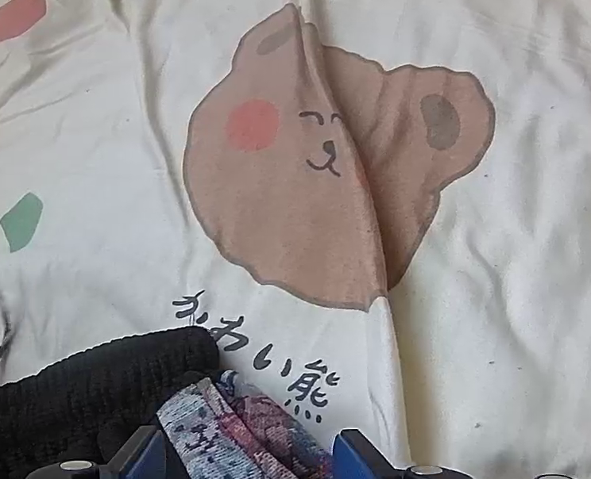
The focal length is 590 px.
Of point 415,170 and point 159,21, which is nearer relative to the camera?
point 415,170

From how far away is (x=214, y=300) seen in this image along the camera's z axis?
0.29m

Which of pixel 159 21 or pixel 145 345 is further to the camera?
pixel 159 21

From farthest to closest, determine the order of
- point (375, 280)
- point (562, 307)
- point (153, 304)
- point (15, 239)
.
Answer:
point (15, 239)
point (153, 304)
point (375, 280)
point (562, 307)

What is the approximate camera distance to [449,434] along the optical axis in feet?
0.71

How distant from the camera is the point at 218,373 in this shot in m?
0.24

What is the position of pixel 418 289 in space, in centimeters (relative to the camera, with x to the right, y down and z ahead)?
(5.4, 2.1, 25.7)

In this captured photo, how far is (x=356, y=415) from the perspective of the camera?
0.774ft

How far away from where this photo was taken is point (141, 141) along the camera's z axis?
1.254 feet

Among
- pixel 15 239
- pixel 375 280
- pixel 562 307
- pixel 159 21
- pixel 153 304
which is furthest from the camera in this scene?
pixel 159 21

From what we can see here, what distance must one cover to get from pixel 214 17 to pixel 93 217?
0.18 m

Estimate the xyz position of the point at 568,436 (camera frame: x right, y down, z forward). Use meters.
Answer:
(0.104, 0.071, 0.199)

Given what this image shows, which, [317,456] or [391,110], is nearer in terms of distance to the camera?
[317,456]

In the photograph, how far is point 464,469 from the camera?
0.21m

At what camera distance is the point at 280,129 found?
338mm

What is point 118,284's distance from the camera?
0.32 metres

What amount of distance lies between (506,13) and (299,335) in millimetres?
230

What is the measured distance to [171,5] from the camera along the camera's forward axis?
46.3 centimetres

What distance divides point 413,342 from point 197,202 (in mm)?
151

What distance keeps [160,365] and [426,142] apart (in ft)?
0.56

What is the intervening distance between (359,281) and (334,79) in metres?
0.14

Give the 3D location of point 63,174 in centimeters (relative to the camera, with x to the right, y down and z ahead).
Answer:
(-16.2, -4.8, 39.7)

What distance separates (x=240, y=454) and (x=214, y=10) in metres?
0.35
